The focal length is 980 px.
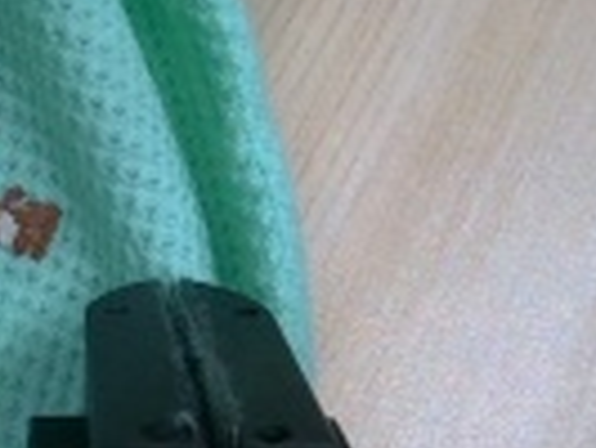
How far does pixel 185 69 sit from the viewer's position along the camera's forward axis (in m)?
0.11

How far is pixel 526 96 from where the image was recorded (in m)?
0.15

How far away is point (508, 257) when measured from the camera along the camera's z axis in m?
0.14

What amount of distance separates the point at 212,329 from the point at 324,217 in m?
0.04

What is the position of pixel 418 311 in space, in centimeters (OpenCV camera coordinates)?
(1.4, 1.1, 12.8)

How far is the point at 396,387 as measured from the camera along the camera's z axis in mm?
123

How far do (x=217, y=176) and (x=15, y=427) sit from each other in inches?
1.38

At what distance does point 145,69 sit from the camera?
108mm

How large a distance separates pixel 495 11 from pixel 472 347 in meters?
0.05

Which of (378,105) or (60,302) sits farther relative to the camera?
(378,105)

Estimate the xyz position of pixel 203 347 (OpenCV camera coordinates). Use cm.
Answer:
(-0.9, 1.1, 8.8)

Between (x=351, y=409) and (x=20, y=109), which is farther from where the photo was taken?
(x=351, y=409)

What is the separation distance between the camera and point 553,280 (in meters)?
0.14

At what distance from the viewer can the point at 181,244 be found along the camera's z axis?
100 mm

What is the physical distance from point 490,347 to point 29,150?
0.06 metres

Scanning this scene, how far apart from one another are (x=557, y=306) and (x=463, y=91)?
0.03m

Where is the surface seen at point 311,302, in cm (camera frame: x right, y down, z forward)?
(0.1, 1.0, 12.3)

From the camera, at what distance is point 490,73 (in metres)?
0.15

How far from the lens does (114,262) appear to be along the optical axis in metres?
0.10
